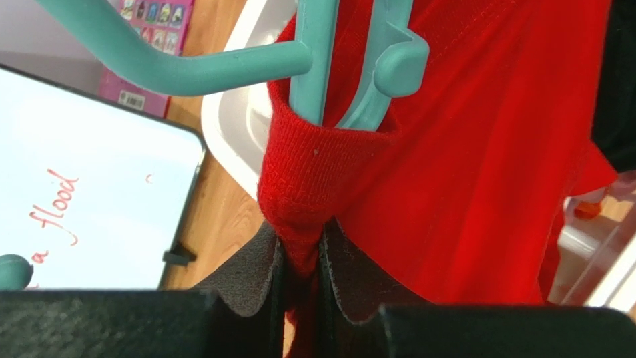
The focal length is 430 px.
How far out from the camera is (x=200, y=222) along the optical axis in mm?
543

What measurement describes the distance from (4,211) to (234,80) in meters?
0.542

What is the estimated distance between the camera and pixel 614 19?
212 mm

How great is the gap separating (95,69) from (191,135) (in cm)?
23.7

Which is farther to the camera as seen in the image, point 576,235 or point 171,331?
point 576,235

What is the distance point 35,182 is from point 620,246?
1.825ft

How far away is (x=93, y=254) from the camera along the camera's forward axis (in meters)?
0.517

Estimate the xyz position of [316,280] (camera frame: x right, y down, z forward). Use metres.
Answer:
(0.000, 0.020, 0.085)

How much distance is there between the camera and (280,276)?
0.086 metres

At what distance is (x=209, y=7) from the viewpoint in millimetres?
545

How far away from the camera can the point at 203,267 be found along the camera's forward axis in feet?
1.775

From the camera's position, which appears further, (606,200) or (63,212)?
(63,212)

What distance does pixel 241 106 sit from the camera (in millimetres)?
366

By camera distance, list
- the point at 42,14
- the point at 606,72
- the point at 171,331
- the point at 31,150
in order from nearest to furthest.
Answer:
the point at 171,331 → the point at 606,72 → the point at 31,150 → the point at 42,14

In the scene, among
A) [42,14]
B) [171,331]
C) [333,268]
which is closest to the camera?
[171,331]

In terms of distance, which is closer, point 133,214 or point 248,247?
point 248,247

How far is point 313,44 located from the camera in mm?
89

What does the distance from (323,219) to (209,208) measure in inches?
17.71

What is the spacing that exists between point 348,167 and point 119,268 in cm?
50.3

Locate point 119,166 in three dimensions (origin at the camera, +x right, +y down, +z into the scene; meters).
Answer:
(-0.234, -0.015, 0.502)

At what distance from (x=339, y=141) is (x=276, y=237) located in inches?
1.17

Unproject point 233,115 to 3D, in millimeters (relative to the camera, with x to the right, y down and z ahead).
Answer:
(-72, -54, 363)

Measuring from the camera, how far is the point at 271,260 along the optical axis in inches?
3.71
